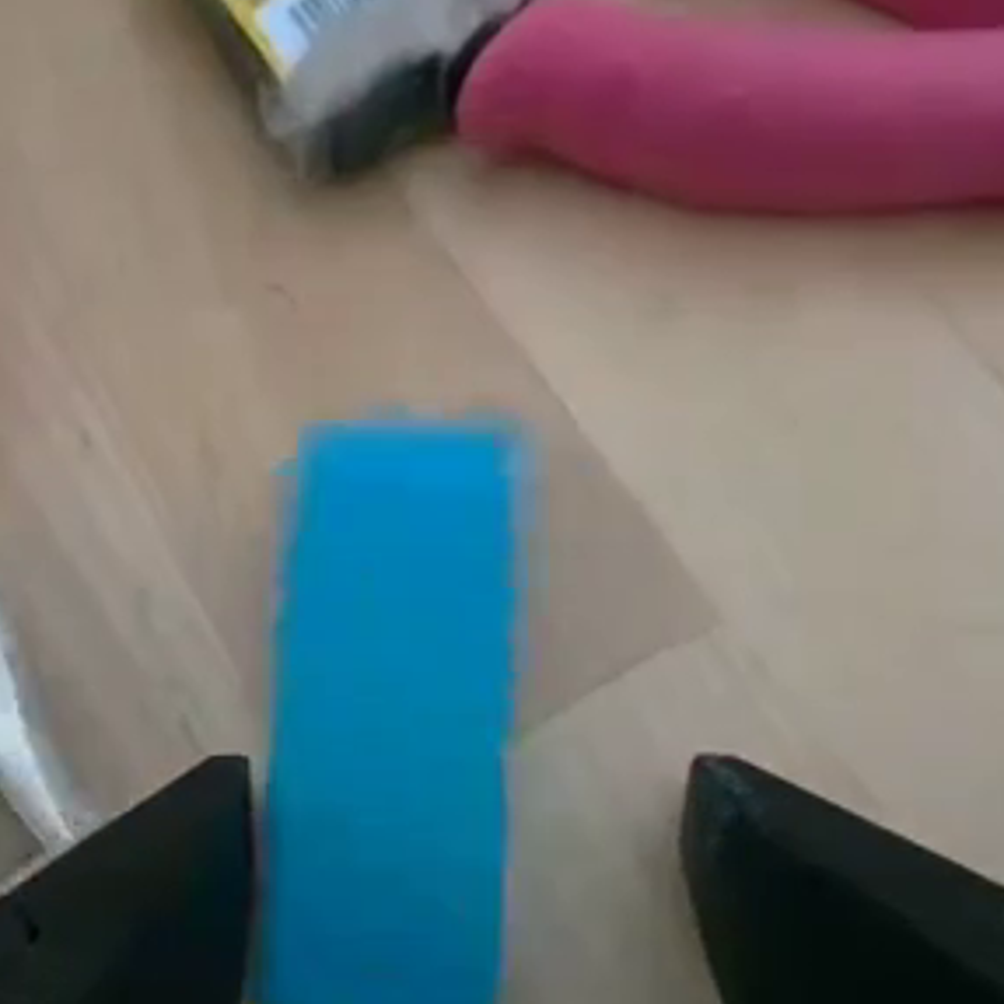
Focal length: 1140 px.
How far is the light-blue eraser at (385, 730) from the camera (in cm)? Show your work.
Real span: about 2.1 cm
Opposite edges: (275, 725), (506, 736)
Span in the image = sqrt((506 - 275)^2 + (736 - 725)^2) = 231 px
Depth = focal length * real span / span in the image = 1140 * 2.1 / 231 = 10.4 cm
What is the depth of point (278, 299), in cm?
13.8
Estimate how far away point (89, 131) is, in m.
0.149
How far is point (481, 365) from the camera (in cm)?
13.4
